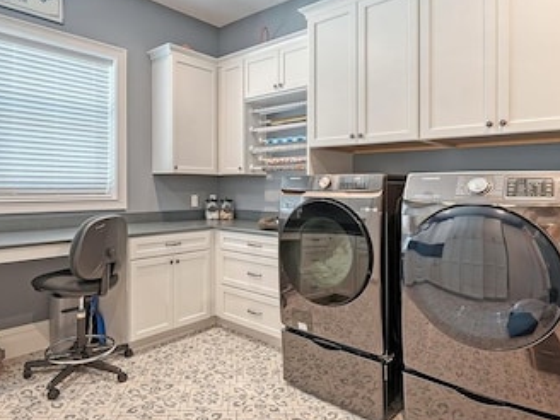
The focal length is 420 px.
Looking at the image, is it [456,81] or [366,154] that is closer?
[456,81]

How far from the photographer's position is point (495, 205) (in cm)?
168

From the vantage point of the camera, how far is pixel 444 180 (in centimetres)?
184

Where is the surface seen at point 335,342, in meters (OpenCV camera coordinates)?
(0.29, 0.71, 2.27)

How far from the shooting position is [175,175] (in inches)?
150

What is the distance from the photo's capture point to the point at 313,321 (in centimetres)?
234

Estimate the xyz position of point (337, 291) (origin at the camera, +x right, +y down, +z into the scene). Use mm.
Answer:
(295, 427, 2239)

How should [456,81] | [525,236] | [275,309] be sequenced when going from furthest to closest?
[275,309] → [456,81] → [525,236]

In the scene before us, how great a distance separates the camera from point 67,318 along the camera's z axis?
288 cm

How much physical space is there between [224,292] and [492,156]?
6.96 ft

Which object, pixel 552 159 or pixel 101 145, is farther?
pixel 101 145

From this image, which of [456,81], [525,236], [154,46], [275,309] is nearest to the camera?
[525,236]

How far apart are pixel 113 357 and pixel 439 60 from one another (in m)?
2.75

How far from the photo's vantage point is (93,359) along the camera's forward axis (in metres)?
2.52

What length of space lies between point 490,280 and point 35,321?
2908mm

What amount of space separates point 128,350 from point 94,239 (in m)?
0.89

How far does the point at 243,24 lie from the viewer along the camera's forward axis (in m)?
3.97

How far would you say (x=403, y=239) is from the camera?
1947 mm

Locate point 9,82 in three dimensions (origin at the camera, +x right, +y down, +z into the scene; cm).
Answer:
(-189, -89, 285)

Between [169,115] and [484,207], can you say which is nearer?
[484,207]

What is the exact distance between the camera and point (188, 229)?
3201 millimetres

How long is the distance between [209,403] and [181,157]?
202 centimetres

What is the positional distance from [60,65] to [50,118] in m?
0.41
